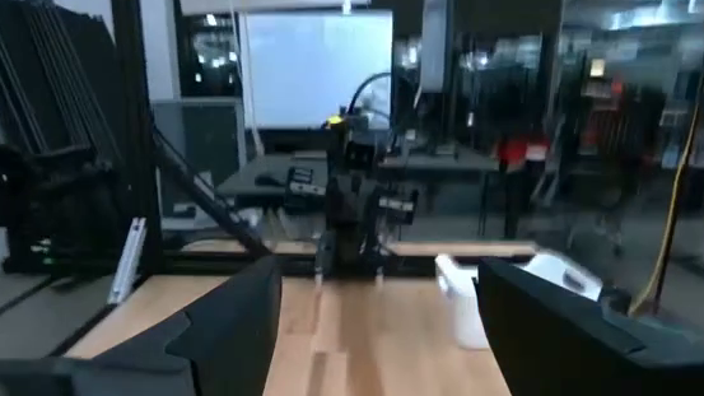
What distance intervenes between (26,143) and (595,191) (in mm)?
3809

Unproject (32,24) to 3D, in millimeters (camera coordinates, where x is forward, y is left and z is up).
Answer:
(2466, 1960, 1060)

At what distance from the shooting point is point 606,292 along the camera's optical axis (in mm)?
638

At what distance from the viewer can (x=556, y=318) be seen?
7.2 centimetres

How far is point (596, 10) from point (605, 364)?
3.949 meters

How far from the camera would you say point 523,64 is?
3357mm

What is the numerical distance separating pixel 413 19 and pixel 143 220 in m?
3.036

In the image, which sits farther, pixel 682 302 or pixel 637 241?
pixel 637 241

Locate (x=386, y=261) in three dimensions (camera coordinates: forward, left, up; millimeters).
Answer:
(775, -63, -119)

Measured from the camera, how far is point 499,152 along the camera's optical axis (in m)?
2.696

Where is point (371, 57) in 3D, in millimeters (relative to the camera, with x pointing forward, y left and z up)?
(3208, -145, 1086)

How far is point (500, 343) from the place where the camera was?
92 mm

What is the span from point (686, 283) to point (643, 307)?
632 millimetres

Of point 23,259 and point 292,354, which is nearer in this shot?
point 292,354

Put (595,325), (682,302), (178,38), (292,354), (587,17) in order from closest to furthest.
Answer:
(595,325)
(292,354)
(682,302)
(587,17)
(178,38)

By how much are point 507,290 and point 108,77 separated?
334.7 centimetres

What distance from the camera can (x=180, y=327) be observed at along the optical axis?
6.6 cm

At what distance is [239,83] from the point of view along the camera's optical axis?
11.033ft

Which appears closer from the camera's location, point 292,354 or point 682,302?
point 292,354

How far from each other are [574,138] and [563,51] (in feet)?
4.896

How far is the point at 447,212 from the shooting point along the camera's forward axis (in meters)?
3.815

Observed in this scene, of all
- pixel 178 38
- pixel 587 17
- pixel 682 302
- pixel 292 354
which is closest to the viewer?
pixel 292 354

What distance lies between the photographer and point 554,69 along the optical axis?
3336 mm
